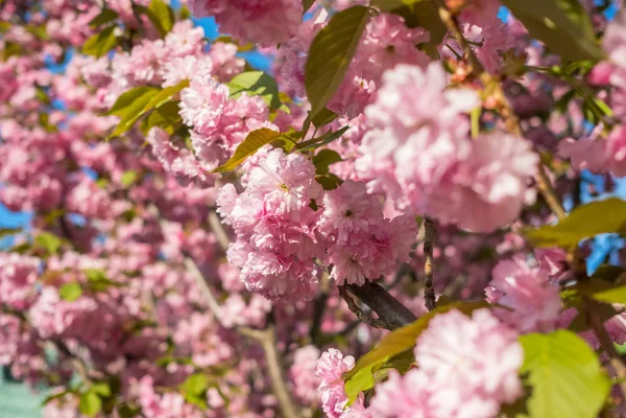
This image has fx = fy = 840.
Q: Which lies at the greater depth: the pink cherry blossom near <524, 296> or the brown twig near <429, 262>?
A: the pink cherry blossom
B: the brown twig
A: B
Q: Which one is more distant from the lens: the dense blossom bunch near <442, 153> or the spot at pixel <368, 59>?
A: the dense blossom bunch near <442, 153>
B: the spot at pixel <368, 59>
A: B
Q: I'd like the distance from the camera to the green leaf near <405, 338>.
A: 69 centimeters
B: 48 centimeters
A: B
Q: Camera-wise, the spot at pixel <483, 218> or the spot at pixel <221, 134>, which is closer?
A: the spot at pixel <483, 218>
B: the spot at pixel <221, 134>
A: A
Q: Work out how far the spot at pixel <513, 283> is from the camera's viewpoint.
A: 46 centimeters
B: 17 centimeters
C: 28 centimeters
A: A
